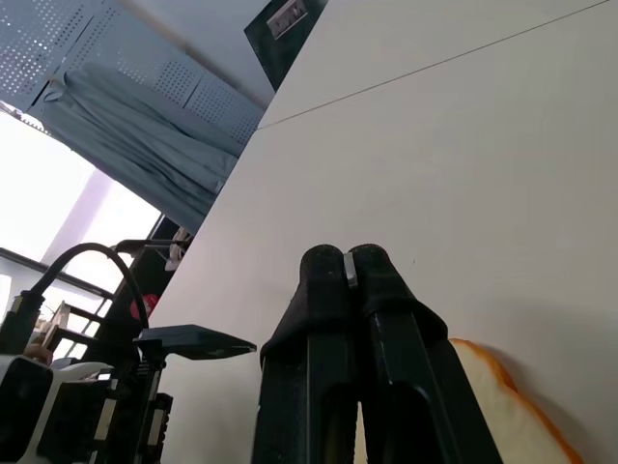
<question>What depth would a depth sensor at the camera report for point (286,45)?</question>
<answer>Approximately 101.4 cm</answer>
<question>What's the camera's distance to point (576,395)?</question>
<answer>Approximately 12.9 cm</answer>
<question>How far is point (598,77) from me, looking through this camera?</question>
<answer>Approximately 18.5 cm</answer>
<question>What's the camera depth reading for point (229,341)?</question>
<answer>Approximately 21.5 cm</answer>
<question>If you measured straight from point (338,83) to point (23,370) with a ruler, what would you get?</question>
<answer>Approximately 40.8 cm</answer>
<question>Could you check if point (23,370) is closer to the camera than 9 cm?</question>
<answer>No</answer>
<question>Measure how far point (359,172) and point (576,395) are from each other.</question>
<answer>Approximately 22.0 cm</answer>
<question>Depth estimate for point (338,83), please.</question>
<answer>Approximately 45.7 cm</answer>
